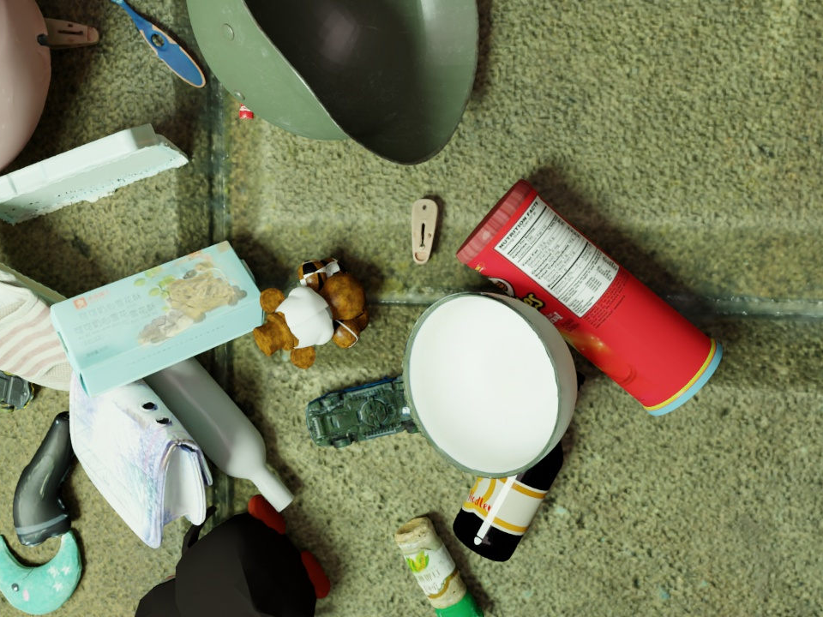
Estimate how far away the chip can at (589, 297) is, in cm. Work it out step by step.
Opposite edges: (486, 214), (696, 392)
True span parallel to the image plane ≈ 23.2 cm
Apparent span = sqrt((696 - 486)^2 + (392 - 214)^2) = 275 px
Focal length ≈ 790 px
Depth = focal length * true span / apparent span = 790 * 23.2 / 275 = 66.6 cm
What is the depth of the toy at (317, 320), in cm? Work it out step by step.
Opposite edges: (260, 350), (359, 281)
True span parallel to the image plane ≈ 10.6 cm
Apparent span = sqrt((359 - 260)^2 + (350 - 281)^2) = 121 px
Depth = focal length * true span / apparent span = 790 * 10.6 / 121 = 69.2 cm
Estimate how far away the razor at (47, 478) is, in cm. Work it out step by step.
Opposite edges: (57, 414), (49, 538)
True span parallel to the image plane ≈ 12.6 cm
Apparent span = sqrt((57 - 49)^2 + (538 - 414)^2) = 124 px
Depth = focal length * true span / apparent span = 790 * 12.6 / 124 = 80.3 cm
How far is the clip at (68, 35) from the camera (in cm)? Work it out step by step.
Opposite edges: (46, 34), (99, 34)
True span parallel to the image plane ≈ 5.0 cm
Apparent span = 99 - 46 = 53 px
Depth = focal length * true span / apparent span = 790 * 5.0 / 53 = 74.5 cm
